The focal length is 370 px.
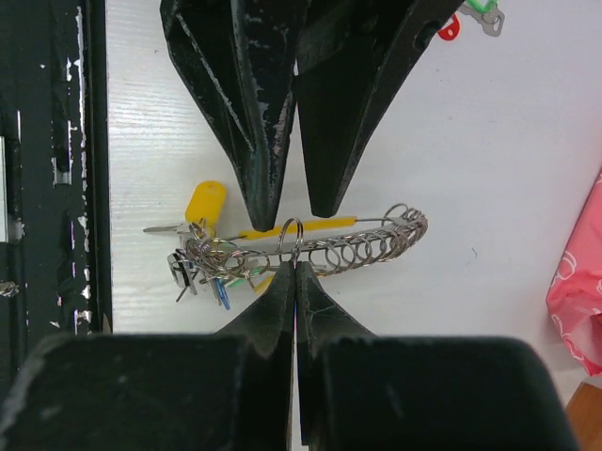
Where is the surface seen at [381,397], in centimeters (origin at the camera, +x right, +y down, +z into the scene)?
(0.7, 1.4, 3.0)

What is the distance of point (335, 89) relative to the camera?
129 millimetres

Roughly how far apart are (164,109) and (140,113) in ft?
0.054

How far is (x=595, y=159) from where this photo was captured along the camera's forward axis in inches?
14.56

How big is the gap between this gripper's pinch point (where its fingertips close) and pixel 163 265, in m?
0.154

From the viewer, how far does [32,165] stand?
0.799 ft

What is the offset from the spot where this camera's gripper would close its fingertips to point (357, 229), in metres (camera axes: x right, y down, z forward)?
(0.049, -0.014, 0.156)

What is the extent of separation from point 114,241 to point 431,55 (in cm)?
30.0

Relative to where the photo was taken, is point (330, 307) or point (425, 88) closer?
point (330, 307)

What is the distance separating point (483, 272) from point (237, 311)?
0.744 feet

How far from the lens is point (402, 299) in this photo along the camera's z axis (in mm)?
318

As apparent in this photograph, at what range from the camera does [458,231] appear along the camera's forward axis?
33.1cm

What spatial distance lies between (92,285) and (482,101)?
14.09 inches

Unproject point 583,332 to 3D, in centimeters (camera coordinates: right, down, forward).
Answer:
(25.6, 9.6, 32.9)

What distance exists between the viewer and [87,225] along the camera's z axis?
0.831ft

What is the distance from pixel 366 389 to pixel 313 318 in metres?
0.057

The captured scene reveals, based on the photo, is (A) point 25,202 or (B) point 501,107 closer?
(A) point 25,202

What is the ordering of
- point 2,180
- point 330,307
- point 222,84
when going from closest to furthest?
point 330,307 → point 222,84 → point 2,180

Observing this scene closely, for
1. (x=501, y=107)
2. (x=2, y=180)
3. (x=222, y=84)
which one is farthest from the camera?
(x=501, y=107)

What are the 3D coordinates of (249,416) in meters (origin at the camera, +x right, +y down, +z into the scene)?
(-0.006, 0.022, 0.042)

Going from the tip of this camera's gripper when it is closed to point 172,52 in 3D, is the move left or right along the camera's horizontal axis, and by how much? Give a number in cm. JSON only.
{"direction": "left", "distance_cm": 4.3}

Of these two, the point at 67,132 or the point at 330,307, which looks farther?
the point at 67,132

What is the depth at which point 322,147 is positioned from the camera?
0.144 metres

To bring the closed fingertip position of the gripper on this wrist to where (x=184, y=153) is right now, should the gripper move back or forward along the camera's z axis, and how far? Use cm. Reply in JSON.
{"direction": "forward", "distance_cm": 12.0}

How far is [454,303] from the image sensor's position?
33.1 centimetres

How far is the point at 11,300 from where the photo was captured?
0.791ft

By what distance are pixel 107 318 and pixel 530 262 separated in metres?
0.373
